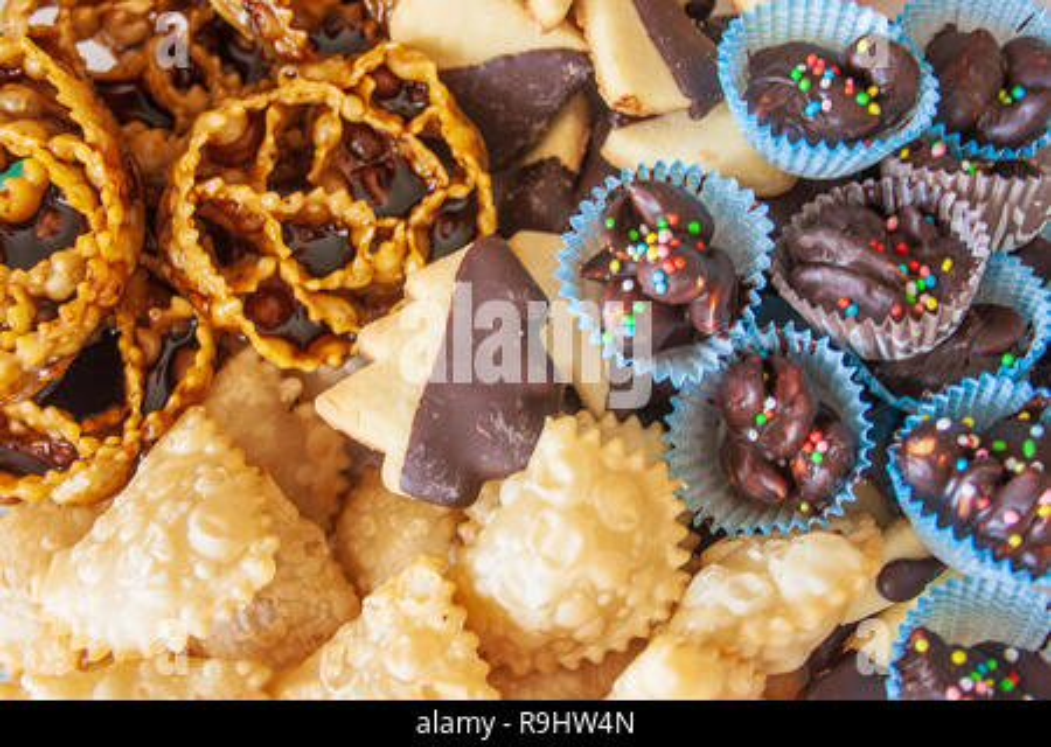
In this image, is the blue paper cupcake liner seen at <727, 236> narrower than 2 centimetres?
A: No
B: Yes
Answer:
A
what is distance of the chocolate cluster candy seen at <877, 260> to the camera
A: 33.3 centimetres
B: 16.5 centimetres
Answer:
A
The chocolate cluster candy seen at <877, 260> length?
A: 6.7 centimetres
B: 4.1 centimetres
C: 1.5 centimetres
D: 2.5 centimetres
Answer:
B
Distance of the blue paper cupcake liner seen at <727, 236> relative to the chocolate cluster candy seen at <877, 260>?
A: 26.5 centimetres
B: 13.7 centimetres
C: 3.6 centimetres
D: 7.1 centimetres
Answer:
C
